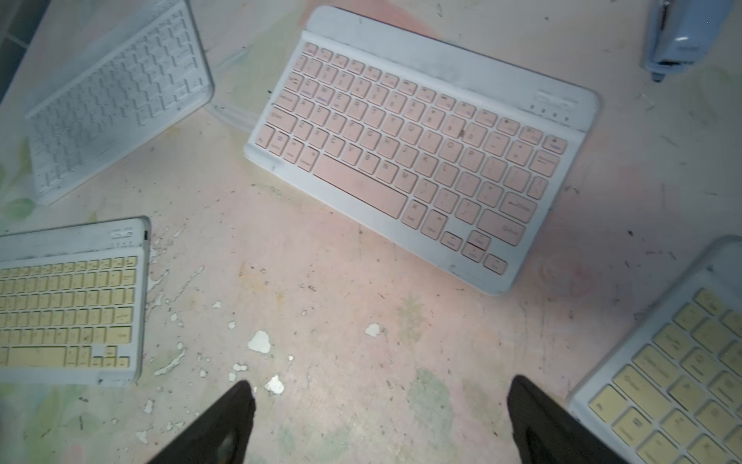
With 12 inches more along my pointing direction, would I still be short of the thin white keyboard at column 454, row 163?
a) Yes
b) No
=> b)
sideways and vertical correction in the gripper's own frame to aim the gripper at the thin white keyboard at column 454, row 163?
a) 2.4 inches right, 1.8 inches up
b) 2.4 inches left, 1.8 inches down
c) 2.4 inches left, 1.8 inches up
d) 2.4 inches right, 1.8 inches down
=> a)
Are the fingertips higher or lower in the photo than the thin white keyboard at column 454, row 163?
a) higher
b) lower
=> b)
